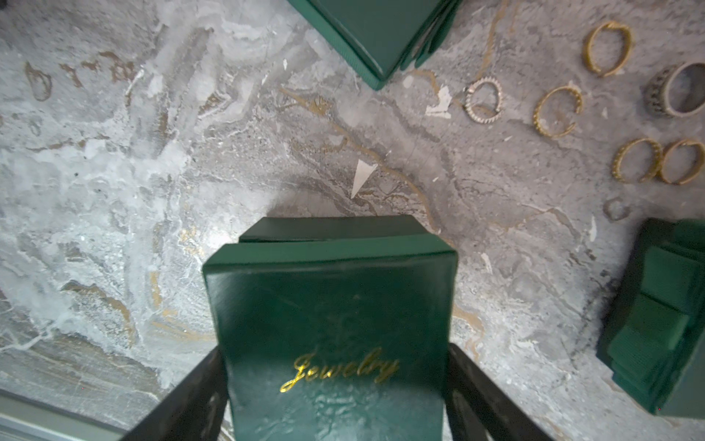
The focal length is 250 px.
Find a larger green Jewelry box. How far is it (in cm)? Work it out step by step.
Location: (331, 313)
Opposite edges: (215, 328), (449, 328)
Apparent size = 449 - 215 = 234 px
Real size ≈ 7.9 cm
Depth = focal length * real size / apparent size = 250 * 7.9 / 234 = 8.4 cm
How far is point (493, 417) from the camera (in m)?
0.07
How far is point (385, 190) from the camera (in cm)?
13.0
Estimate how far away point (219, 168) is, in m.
0.13
